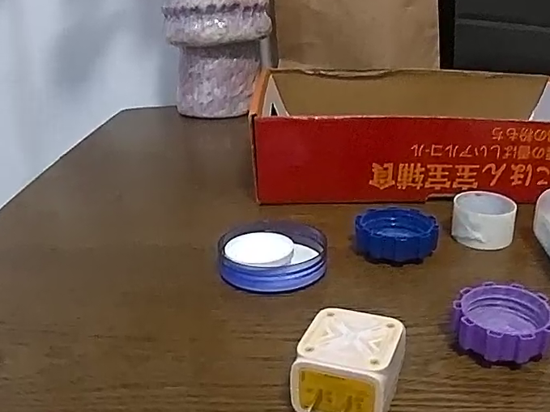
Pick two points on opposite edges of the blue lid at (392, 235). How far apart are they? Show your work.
True size: about 5.4 cm
Edge pixels: (355, 235), (439, 235)
Size in the image = 439 - 355 = 84 px
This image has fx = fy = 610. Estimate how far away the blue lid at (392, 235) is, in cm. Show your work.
Depth = focal length * true size / size in the image = 610 * 5.4 / 84 = 39.2 cm
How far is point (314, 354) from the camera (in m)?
0.250
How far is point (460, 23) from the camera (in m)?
0.659
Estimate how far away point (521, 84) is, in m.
0.647
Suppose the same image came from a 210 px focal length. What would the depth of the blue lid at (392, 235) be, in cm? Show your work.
Depth = focal length * true size / size in the image = 210 * 5.4 / 84 = 13.5 cm
